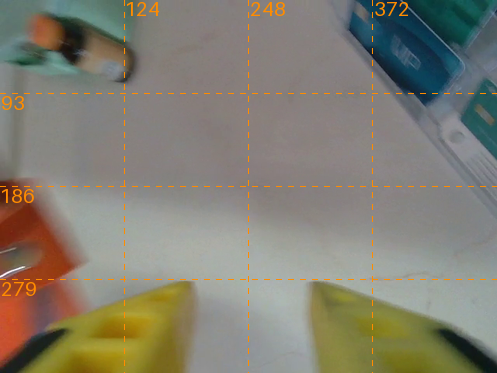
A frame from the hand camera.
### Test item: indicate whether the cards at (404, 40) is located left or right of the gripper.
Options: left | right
right

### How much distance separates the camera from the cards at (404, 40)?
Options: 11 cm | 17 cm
17 cm

